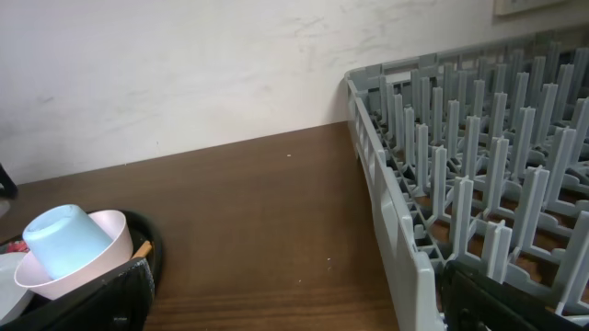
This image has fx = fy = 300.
Prompt: Suppose another picture is butted against this photo's left edge. Is the bowl @ <31, 276> nearer that shared border than the opposite edge?
Response: yes

Prompt: If this photo were mirrored left to right, would the cup end up on the left half?
Response: no

